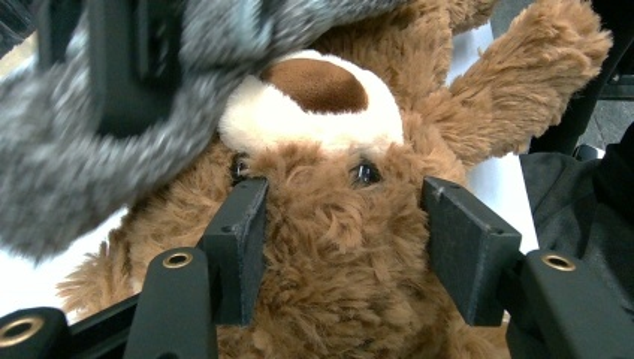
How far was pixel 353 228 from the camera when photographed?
0.290ft

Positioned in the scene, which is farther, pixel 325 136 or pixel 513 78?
pixel 513 78

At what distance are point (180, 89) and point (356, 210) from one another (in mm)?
64

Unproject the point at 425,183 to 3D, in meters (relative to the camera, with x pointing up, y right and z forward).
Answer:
(-0.001, 0.032, 0.096)

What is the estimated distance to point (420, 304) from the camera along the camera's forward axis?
90mm

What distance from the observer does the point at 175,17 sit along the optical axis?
0.093m

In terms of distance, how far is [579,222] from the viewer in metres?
0.264

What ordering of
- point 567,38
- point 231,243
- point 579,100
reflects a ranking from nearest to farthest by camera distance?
point 231,243 → point 567,38 → point 579,100

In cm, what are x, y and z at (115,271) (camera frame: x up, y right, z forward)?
(-2.7, -6.0, 9.6)

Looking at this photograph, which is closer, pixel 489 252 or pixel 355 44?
pixel 489 252

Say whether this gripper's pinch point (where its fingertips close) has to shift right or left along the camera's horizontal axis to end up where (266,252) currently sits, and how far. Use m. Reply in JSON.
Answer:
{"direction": "left", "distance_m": 0.023}

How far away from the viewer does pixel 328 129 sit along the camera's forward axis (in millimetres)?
98

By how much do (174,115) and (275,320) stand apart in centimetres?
6.6

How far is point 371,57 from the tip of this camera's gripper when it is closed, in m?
0.074

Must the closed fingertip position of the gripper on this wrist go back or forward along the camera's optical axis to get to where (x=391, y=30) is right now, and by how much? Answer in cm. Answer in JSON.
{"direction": "forward", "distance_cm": 3.2}

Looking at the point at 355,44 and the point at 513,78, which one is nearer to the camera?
the point at 513,78

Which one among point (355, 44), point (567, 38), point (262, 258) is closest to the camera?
point (262, 258)

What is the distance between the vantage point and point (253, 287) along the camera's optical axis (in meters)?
0.075

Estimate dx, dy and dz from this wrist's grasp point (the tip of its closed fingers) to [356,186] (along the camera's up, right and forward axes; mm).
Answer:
(6, 2, -19)

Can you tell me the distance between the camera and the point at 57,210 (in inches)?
3.62

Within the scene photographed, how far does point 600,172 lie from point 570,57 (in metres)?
0.227

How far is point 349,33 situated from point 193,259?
12.5cm

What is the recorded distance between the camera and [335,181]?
92 millimetres

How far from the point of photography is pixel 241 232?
0.222 ft

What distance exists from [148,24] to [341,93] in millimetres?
59

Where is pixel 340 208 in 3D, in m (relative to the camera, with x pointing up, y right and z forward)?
(-0.008, 0.006, 0.090)

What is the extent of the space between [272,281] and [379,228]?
33mm
